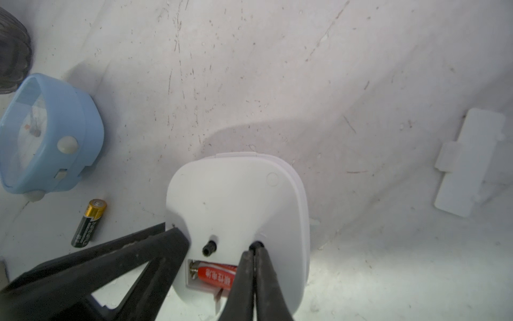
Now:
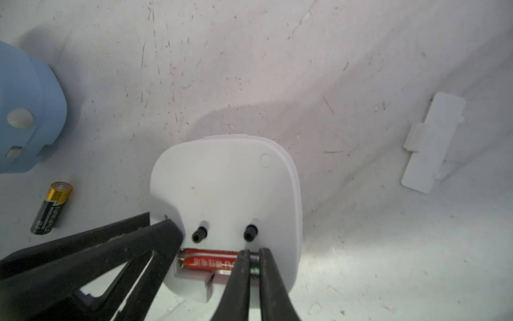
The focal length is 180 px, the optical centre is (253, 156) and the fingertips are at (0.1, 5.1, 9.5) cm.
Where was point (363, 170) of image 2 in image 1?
[390, 191]
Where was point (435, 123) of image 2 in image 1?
[470, 141]
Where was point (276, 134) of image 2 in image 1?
[296, 154]
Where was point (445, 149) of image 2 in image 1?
[483, 170]
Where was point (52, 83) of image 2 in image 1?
[92, 111]
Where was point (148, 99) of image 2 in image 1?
[174, 122]
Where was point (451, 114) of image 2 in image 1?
[489, 132]
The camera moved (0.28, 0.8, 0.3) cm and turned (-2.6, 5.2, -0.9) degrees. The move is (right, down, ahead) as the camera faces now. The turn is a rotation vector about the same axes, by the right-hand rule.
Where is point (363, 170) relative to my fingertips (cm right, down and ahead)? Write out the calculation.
Match in image 1: (390, 191)
Lens distortion: small, but non-square pixels can throw off triangulation
Estimated depth ≈ 12.1 cm
Right of the camera = (x - centre x) × depth / focal length = (363 - 253) × 12.1 / 180 = 7.4 cm
Down from the camera = (y - centre y) × depth / focal length = (170 - 156) × 12.1 / 180 = 0.9 cm
From the fingertips = (right, down, depth) - fingertips = (7.4, 0.9, 12.1) - (0.1, 5.1, 9.5) = (7.3, -4.2, 2.6) cm
Would closing now pinch that exact spot? no
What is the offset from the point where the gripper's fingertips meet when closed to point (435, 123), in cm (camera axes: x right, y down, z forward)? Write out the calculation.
Match in image 1: (470, 141)
Lens distortion: small, but non-square pixels can throw off triangulation
Estimated depth ≈ 11.1 cm
Right of the camera ≈ 11.3 cm
Down from the camera ≈ -1.9 cm
From the fingertips = (right, down, depth) - fingertips = (11.3, -1.9, 11.1) - (0.1, 5.1, 9.5) = (11.2, -7.0, 1.6) cm
Would closing now pinch that exact spot? no
